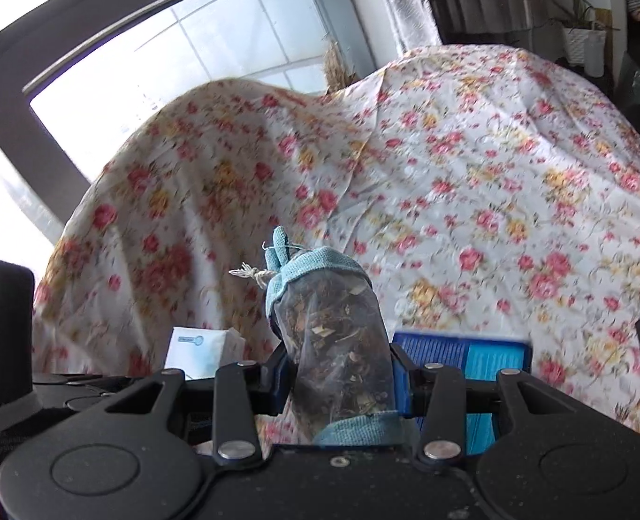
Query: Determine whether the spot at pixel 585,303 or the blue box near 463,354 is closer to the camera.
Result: The blue box near 463,354, I think.
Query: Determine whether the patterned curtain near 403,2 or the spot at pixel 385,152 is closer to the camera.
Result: The spot at pixel 385,152, I think.
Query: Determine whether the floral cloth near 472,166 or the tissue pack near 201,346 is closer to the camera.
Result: The tissue pack, I think.
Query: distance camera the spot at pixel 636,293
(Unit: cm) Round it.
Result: About 21 centimetres from the camera.
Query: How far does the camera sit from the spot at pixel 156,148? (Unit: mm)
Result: I'd estimate 307 millimetres.
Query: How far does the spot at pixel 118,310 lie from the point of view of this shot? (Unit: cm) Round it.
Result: Close to 25 centimetres.
